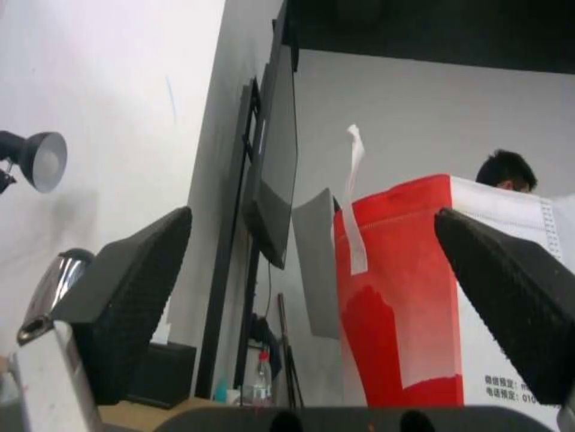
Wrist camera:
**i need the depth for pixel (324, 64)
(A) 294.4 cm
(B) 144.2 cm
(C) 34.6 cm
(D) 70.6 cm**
(A) 294.4 cm

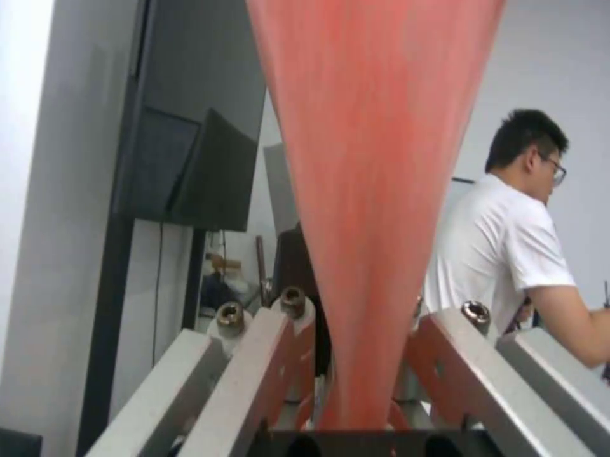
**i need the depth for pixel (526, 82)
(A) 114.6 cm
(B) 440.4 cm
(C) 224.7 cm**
(C) 224.7 cm

